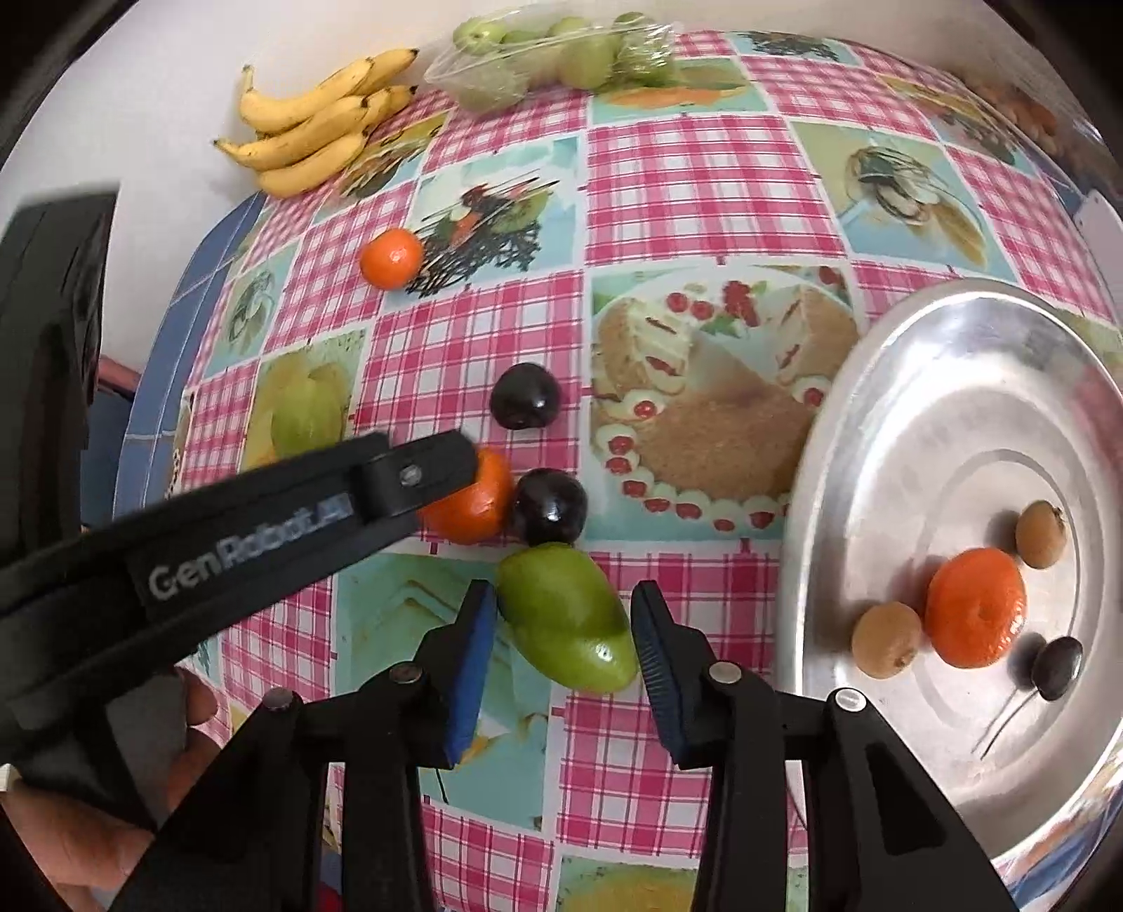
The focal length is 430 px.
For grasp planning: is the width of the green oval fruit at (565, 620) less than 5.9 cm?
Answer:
yes
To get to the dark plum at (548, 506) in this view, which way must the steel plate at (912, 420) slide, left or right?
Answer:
left
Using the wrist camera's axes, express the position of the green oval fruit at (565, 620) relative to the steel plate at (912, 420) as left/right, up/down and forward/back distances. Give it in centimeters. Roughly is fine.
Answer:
left 13; down 6; back 1
